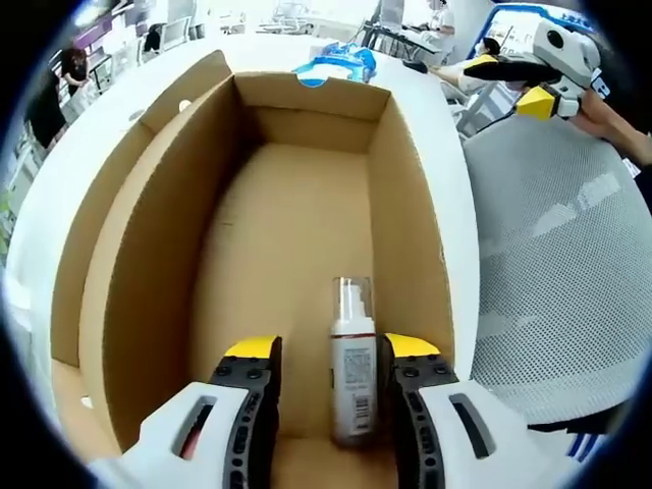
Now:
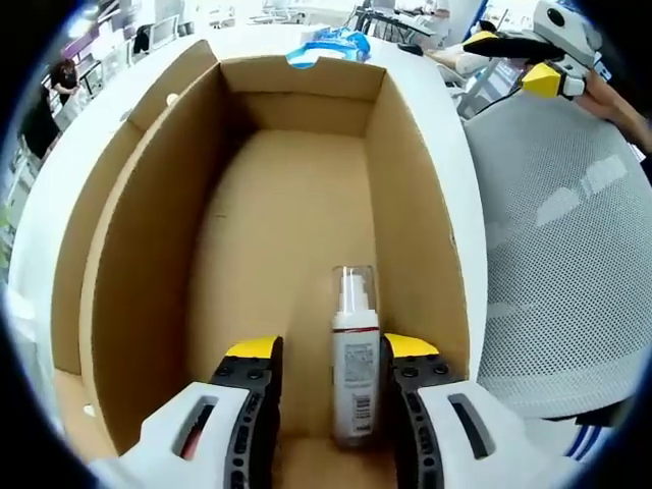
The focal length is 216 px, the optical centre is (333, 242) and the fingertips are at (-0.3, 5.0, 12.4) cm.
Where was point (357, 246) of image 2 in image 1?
[355, 258]
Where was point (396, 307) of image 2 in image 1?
[389, 314]
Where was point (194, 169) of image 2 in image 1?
[205, 178]
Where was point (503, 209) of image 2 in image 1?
[498, 225]
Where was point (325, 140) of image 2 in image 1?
[330, 156]
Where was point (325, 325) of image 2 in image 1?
[324, 331]
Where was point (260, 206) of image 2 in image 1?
[265, 217]
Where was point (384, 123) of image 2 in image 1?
[386, 144]
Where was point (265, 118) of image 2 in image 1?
[274, 132]
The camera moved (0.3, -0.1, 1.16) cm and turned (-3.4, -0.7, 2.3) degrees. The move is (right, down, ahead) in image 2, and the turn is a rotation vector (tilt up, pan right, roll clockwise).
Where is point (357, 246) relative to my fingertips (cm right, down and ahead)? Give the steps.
In image 1: (355, 258)
Lens distortion: small
Without the rotation = (355, 258) rotated by (3.4, 0.7, -2.3) degrees = (358, 244)
Parallax in y = 244 - 246 = -2 px, too small to triangulate
Estimated depth ≈ 17.0 cm
Right of the camera = (x - centre x) × depth / focal length = (357 - 333) × 17.0 / 216 = 1.9 cm
Down from the camera = (y - centre y) × depth / focal length = (246 - 242) × 17.0 / 216 = 0.3 cm
Offset = (right, down, depth) - fingertips = (1.9, 0.3, 17.0) - (-0.3, 5.0, 12.4) = (2.2, -4.7, 4.6) cm
Between the fingers? no
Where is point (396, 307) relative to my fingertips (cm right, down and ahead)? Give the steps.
In image 1: (389, 314)
Lens distortion: small
Without the rotation = (389, 314) rotated by (3.4, 0.7, -2.3) degrees = (393, 298)
Parallax in y = 298 - 307 = -9 px, too small to triangulate
Estimated depth ≈ 13.3 cm
Right of the camera ≈ 4.1 cm
Down from the camera ≈ 4.2 cm
Offset = (right, down, depth) - fingertips = (4.1, 4.2, 13.3) - (-0.3, 5.0, 12.4) = (4.4, -0.8, 0.9) cm
Between the fingers? maybe
